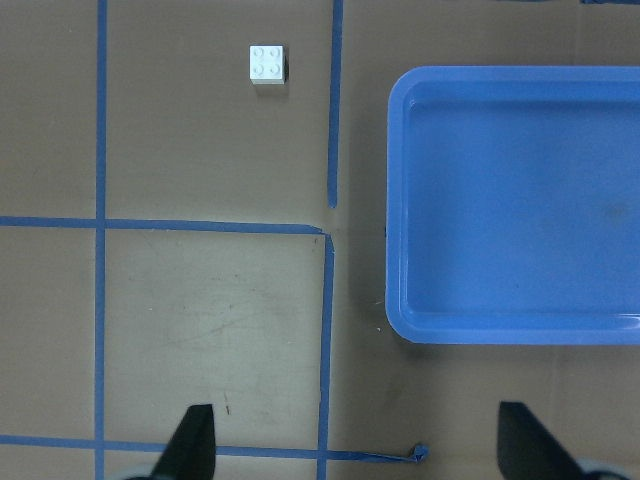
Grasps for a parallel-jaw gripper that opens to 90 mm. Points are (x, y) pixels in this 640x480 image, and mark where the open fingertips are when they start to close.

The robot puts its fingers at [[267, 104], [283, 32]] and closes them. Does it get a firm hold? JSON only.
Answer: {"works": true}

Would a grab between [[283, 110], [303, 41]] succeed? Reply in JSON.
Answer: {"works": false, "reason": "slips"}

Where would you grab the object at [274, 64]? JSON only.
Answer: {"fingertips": [[242, 67], [295, 67]]}

